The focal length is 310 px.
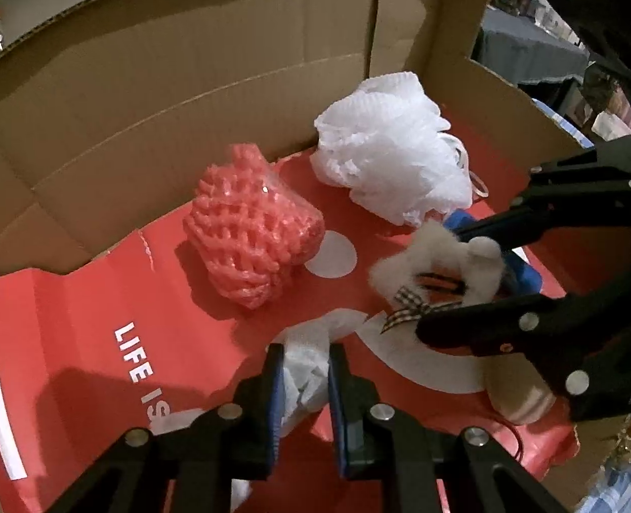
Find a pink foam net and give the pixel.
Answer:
(252, 232)

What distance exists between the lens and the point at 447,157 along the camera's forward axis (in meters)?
0.15

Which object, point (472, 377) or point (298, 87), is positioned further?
point (298, 87)

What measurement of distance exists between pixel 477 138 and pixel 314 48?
0.14 m

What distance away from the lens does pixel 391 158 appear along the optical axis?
143 millimetres

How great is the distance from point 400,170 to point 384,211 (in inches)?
0.95

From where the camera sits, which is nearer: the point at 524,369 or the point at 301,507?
the point at 301,507

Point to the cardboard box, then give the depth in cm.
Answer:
(164,90), 11.9 cm

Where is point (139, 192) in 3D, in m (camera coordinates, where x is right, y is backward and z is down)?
(-0.099, -0.154, -0.038)

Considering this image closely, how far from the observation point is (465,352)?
0.473 feet

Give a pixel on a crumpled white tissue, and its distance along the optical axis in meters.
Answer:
(305,368), 0.105 meters

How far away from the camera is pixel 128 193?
0.15 metres

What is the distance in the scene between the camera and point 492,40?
17.87 inches

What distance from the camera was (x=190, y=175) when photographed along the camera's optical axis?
0.553 ft

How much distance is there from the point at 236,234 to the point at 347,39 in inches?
5.30

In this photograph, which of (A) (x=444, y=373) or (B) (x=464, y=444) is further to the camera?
(A) (x=444, y=373)

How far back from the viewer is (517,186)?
189 millimetres

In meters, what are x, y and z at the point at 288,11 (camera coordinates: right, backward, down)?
(-0.012, -0.120, -0.124)

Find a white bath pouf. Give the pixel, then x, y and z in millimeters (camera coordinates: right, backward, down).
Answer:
[389, 150], at (36, -143, -52)

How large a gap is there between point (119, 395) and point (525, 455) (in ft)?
0.71

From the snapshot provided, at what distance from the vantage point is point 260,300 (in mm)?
134
